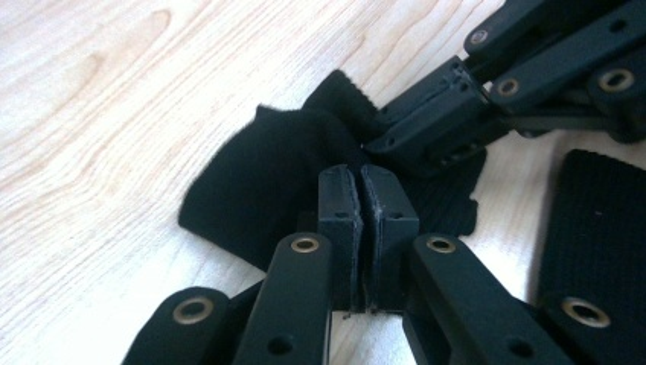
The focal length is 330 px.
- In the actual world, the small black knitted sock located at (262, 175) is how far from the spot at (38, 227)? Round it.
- 9 cm
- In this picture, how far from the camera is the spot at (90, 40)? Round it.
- 16 cm
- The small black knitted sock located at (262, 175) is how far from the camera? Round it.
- 11 cm
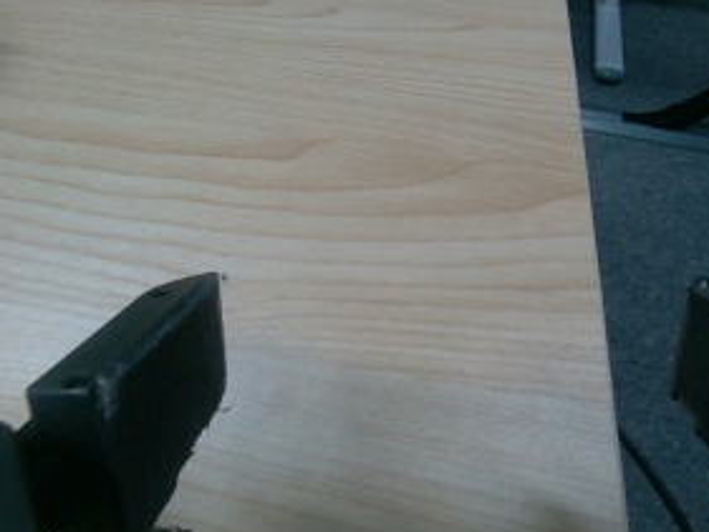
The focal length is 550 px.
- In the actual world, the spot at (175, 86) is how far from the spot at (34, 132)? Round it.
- 5 cm
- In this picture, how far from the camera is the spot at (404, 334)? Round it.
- 14 cm
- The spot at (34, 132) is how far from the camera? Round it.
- 20 cm
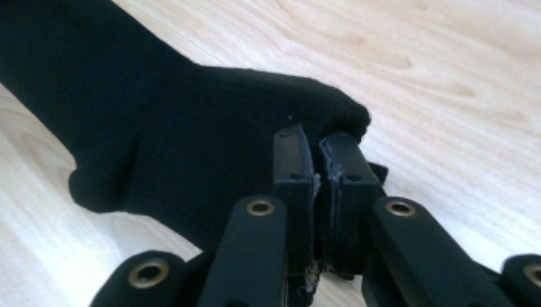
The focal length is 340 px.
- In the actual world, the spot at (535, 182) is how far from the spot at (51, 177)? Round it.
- 33 cm
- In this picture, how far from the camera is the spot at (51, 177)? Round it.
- 24 cm
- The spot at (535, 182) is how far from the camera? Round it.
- 21 cm
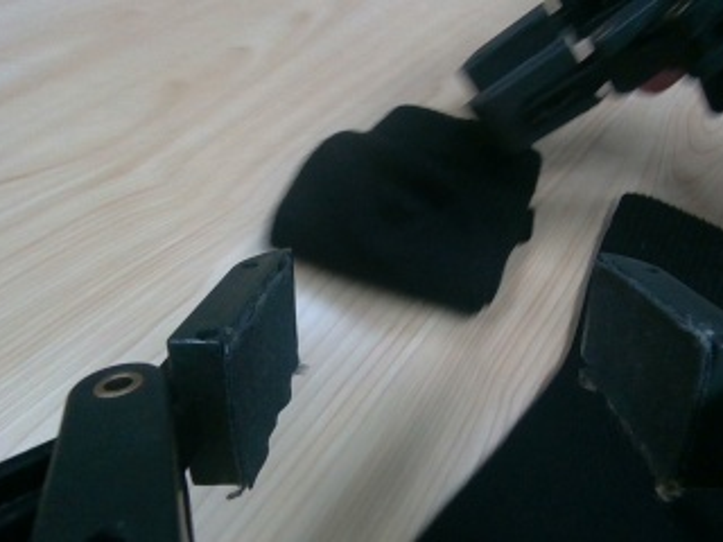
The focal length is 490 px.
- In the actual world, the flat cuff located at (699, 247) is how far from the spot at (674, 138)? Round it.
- 9 cm
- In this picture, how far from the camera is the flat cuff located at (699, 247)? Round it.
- 20 cm
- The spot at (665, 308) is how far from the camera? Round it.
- 7 cm
